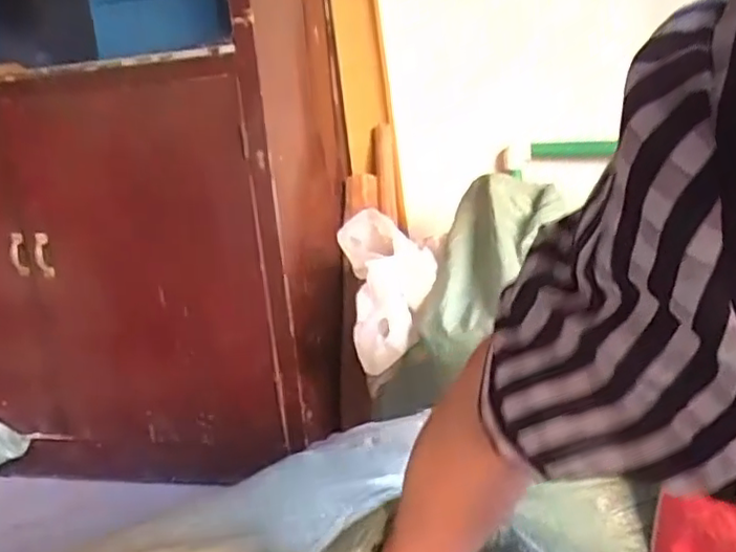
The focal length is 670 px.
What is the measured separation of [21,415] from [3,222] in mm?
419

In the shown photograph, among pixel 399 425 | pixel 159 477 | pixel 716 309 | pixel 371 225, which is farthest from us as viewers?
pixel 159 477

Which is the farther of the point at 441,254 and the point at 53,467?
the point at 53,467

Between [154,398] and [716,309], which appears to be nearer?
[716,309]

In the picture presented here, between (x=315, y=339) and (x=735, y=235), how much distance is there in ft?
3.708

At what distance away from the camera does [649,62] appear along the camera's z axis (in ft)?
0.648

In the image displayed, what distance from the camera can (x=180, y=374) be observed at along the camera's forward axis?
128.6cm

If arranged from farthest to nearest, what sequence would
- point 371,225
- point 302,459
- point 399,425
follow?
point 371,225 → point 399,425 → point 302,459

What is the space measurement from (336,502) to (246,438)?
633 millimetres

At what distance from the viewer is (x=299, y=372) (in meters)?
1.265

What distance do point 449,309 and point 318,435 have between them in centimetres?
45.9

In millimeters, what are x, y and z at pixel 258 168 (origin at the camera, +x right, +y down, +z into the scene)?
(-196, -193, 1199)

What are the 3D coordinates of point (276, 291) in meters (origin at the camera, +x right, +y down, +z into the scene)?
(-0.164, 0.028, 1.195)

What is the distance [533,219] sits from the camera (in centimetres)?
117.0

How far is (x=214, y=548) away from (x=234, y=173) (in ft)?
2.476

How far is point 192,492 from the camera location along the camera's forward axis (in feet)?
4.475

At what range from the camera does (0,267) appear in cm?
146.5

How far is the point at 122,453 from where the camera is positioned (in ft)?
4.471

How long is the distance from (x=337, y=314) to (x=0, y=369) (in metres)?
0.762

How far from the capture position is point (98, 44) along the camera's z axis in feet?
4.621

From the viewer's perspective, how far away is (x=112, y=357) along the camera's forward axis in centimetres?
156.7

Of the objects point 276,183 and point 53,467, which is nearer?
point 276,183

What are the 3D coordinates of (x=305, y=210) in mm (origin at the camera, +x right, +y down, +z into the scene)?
(-133, -141, 1427)
